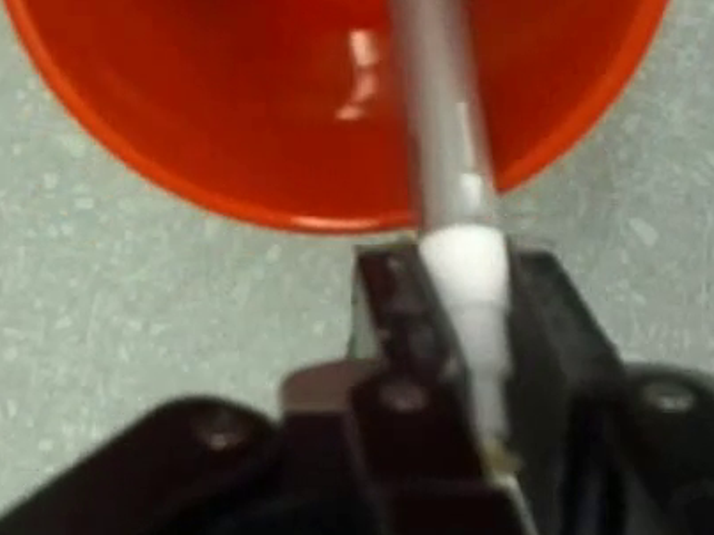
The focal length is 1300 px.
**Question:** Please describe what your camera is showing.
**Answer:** A dark gripper holds a white, pen-like object over a round orange-red container on a speckled grey-green surface.

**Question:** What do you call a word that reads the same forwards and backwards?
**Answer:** It is called a palindrome.

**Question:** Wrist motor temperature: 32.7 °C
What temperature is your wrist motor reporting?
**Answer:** 32.7 °C

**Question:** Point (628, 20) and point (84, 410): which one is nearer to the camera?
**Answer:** point (628, 20)

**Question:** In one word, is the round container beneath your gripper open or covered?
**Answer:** Open

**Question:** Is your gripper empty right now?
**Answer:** No, it is holding a white, pen-like object.

